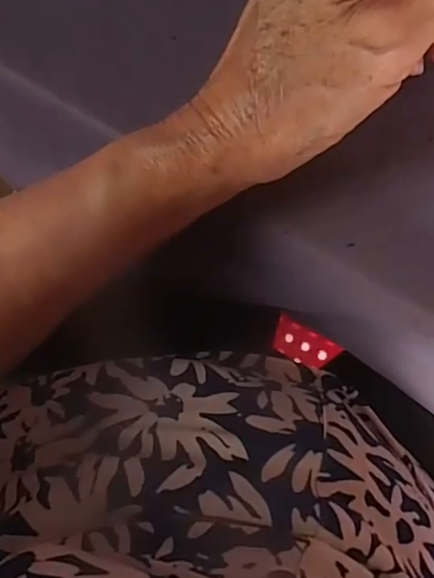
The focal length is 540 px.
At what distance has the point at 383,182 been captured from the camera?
230 millimetres

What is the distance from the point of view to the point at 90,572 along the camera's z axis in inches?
7.27

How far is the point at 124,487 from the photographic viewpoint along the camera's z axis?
0.23 m

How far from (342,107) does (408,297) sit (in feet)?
0.33

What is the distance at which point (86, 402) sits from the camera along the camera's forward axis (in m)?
0.27

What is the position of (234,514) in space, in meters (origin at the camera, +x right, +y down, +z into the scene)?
(0.007, 0.092, 0.222)

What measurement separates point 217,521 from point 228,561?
0.051ft

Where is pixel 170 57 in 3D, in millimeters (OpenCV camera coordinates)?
(-20, -99, 229)

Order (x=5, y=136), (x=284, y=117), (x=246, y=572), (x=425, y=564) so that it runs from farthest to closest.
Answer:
(x=5, y=136), (x=425, y=564), (x=246, y=572), (x=284, y=117)

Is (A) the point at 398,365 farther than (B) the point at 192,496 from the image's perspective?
Yes

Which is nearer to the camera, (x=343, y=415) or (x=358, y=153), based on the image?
(x=358, y=153)

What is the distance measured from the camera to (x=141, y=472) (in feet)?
0.77

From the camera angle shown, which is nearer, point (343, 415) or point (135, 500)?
point (135, 500)

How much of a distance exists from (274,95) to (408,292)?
112 mm

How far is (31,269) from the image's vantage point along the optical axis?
19.4cm

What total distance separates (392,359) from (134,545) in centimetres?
17.1

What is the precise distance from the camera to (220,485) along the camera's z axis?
0.756 ft

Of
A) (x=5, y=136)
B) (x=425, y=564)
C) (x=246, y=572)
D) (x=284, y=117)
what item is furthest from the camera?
(x=5, y=136)

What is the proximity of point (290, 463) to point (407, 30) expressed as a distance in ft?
0.59

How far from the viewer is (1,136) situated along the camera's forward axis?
11.50 inches

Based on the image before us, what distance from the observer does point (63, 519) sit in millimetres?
226

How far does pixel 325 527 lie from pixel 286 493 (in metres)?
0.02

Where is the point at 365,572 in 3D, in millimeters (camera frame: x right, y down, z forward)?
(59, 113, 219)
